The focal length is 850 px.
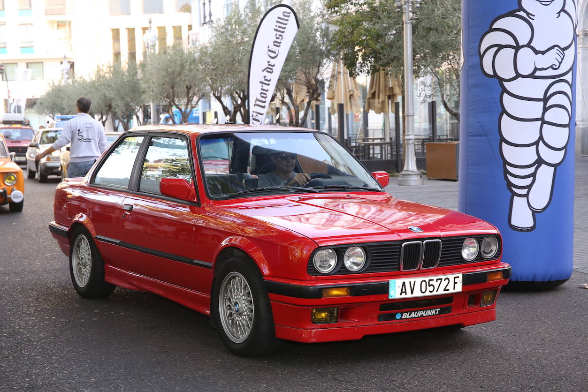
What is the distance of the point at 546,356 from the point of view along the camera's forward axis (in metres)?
5.14

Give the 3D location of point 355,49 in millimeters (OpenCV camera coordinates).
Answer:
(1948, -4612, 26753)

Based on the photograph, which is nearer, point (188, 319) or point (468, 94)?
point (188, 319)

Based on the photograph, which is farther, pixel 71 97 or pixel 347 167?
pixel 71 97

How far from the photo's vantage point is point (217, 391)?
14.6ft

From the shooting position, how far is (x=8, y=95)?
70.0 meters

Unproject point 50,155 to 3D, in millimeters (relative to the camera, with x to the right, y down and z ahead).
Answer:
(-6876, -1135, 23973)

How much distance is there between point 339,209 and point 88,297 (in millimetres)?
2698

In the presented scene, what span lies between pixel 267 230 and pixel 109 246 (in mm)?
2144

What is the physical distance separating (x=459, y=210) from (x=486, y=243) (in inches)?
88.5

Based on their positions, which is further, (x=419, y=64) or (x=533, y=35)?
(x=419, y=64)

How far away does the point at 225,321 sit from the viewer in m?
5.20

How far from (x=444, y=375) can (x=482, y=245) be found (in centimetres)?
94

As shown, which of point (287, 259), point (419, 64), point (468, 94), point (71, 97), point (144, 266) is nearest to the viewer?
point (287, 259)

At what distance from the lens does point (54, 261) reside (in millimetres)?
9139

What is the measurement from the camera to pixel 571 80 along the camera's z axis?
285 inches

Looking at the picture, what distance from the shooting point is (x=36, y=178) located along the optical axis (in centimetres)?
2735

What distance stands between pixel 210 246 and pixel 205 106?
194 ft

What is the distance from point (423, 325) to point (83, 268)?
327 cm

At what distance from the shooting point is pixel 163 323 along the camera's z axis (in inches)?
240

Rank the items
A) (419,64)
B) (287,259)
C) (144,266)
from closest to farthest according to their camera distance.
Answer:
(287,259), (144,266), (419,64)

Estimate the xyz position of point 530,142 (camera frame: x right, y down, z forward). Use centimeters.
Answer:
(198, -45, 714)

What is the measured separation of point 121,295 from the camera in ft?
23.6
